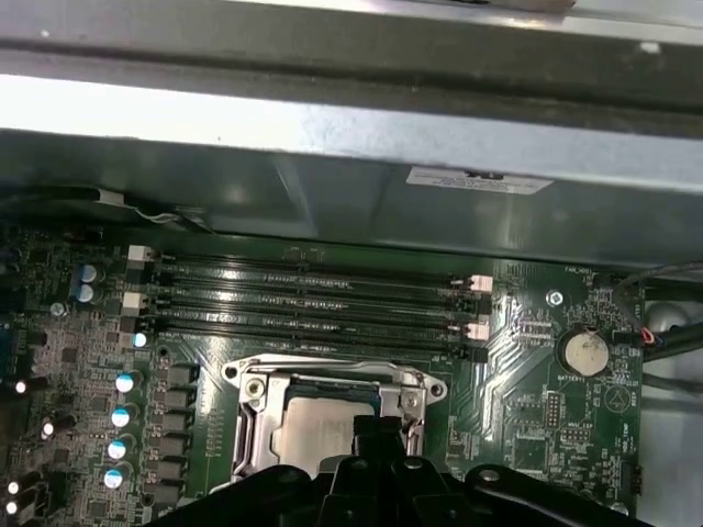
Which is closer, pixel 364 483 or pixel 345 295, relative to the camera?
pixel 364 483

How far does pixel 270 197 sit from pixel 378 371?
0.097 m

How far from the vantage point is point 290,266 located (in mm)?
200

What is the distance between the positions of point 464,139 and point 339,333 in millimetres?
152

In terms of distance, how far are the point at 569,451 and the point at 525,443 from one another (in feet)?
0.068

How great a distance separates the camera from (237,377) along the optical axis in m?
0.197

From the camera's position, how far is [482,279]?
0.185 metres

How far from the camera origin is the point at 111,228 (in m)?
0.202

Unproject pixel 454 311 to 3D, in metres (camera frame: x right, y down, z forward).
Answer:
(0.047, 0.019, 0.196)

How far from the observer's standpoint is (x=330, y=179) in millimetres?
106

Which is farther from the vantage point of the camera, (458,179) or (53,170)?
(53,170)

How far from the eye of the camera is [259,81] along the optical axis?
0.055m

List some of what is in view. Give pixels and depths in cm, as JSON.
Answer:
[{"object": "cpu", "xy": [314, 428], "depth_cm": 18.9}, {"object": "case wall", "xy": [352, 175], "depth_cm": 10.1}]

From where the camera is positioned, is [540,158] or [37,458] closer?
[540,158]

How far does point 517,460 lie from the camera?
0.198 m

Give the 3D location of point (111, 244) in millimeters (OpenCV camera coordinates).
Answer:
(-110, -11, 201)

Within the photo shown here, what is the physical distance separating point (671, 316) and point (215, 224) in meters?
0.226

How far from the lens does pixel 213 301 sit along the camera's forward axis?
0.198 metres
